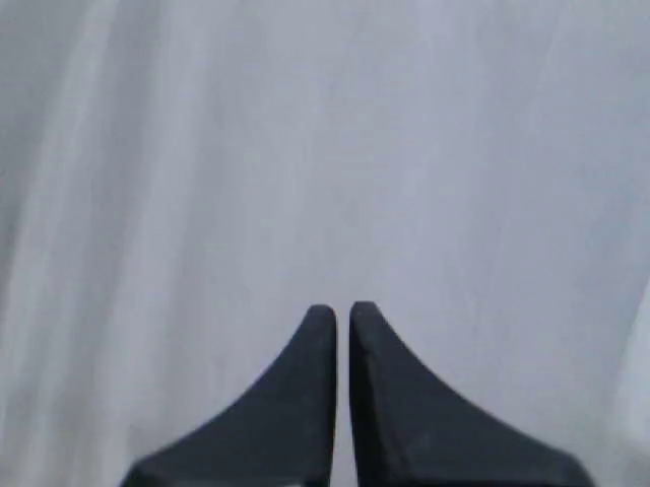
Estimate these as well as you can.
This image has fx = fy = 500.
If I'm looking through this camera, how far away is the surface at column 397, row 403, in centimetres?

Looks like 7.3 centimetres.

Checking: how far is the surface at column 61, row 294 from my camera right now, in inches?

Estimated at 30.9 inches.

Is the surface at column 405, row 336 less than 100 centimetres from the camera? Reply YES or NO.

YES

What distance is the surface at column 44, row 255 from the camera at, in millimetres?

The camera is 794 millimetres from the surface at column 44, row 255.

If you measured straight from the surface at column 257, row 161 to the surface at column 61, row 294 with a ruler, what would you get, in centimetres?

Around 36.8 centimetres.

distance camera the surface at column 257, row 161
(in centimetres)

It's 77.4 centimetres away.

